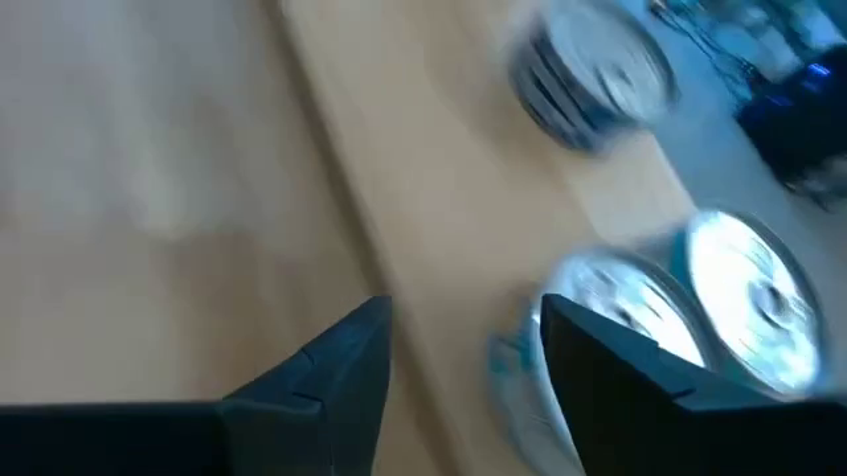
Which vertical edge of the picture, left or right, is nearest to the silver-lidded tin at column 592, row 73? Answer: right
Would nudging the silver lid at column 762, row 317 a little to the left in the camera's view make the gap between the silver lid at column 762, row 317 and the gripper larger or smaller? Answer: smaller
